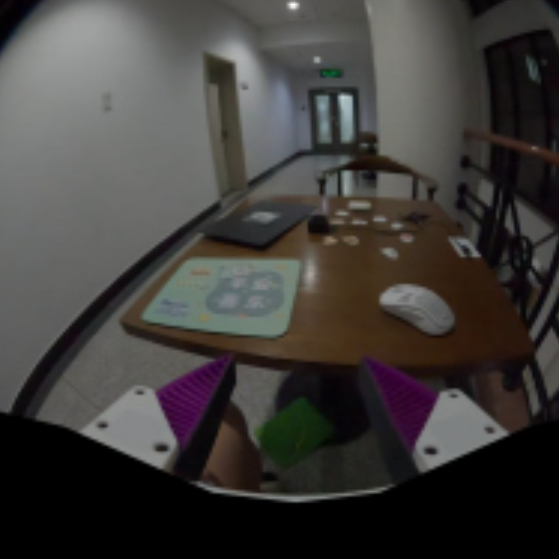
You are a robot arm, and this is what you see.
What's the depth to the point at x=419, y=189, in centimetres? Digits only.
156.5

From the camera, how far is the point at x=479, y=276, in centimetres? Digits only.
41.5

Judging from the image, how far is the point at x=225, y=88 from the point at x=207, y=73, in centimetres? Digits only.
72.9

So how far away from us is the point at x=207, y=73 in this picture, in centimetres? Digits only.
237.5

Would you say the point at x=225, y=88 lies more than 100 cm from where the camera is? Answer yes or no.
yes

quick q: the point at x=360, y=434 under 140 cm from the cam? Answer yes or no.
yes

